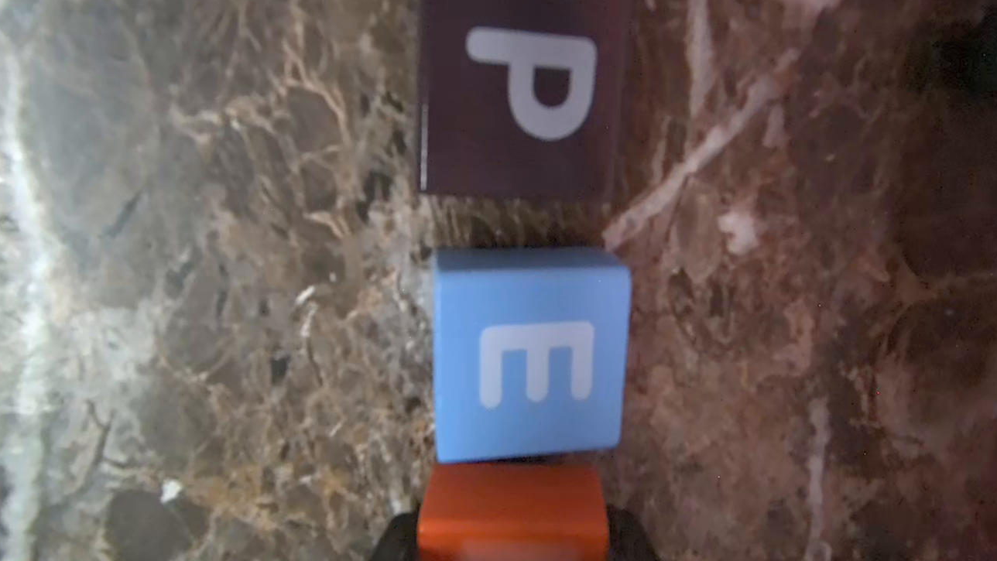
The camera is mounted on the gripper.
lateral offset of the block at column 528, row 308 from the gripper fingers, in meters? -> right: 0.003 m
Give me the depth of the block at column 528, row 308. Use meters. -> about 0.079 m
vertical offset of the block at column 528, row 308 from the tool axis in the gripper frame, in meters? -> up: 0.045 m
